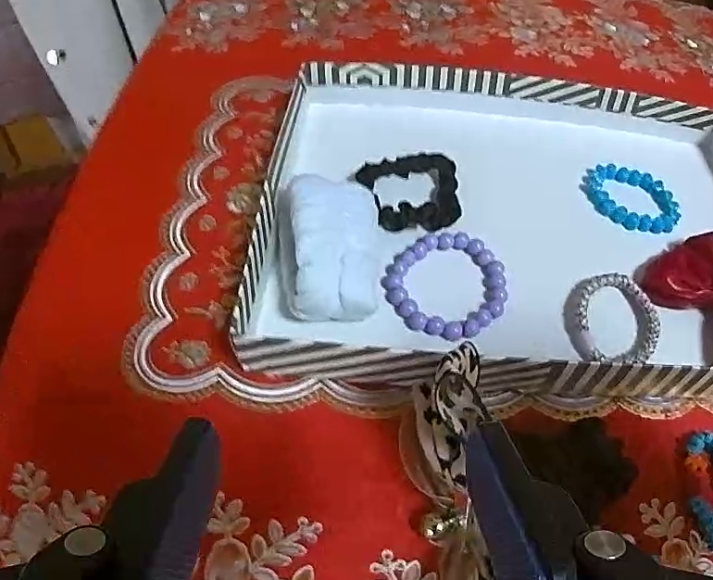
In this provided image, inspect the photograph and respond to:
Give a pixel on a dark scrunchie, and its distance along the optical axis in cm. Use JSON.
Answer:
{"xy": [576, 463], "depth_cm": 23.6}

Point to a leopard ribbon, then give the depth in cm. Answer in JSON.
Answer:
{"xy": [446, 426], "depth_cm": 21.5}

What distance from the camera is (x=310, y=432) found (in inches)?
10.24

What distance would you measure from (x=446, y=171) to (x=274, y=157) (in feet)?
0.350

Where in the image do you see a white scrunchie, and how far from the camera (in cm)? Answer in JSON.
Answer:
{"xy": [331, 259], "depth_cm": 27.4}

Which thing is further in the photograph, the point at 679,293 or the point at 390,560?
the point at 679,293

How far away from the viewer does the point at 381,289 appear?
304 mm

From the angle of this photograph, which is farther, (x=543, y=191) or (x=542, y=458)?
(x=543, y=191)

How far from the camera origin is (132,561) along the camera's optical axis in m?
0.072

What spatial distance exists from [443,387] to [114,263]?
21.6 centimetres

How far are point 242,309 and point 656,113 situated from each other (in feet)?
1.084

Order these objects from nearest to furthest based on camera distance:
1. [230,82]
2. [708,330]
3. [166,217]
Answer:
1. [708,330]
2. [166,217]
3. [230,82]

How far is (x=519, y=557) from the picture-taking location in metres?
0.080

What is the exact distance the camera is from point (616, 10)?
21.01 inches

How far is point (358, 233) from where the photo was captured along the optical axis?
28.8 cm

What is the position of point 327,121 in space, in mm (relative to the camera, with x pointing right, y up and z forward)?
(-20, 118, 391)

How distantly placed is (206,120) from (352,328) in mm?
213

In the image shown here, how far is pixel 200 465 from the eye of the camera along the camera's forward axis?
10.1cm

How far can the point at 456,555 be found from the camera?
21.6 centimetres

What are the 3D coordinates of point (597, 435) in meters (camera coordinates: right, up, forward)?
(0.112, -0.067, 0.242)

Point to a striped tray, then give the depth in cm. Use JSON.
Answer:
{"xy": [534, 375], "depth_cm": 24.9}
